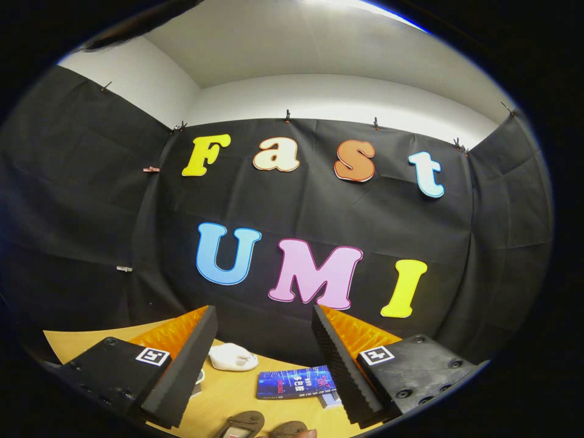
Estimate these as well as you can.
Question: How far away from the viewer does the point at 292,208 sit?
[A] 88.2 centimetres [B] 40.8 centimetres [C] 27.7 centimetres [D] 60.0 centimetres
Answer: A

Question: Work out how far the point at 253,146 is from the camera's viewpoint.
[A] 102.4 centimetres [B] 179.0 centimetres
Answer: A

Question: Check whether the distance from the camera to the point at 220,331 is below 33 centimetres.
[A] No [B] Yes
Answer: A

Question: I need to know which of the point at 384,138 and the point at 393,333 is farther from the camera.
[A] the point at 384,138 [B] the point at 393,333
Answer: A

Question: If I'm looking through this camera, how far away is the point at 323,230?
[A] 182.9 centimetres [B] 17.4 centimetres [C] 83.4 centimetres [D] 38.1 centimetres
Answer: C

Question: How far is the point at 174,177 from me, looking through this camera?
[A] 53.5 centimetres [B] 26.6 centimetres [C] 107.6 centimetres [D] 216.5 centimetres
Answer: C

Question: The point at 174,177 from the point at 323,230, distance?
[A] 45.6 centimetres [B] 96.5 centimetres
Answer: B

